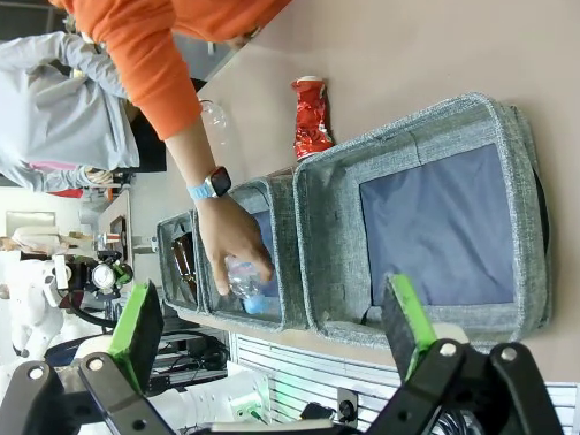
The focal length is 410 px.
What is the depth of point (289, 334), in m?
0.682
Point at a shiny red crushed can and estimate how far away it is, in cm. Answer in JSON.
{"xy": [312, 135], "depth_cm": 59.2}
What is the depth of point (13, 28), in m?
4.966
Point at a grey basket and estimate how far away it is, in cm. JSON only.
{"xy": [460, 124], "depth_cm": 38.9}
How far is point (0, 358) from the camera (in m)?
4.401
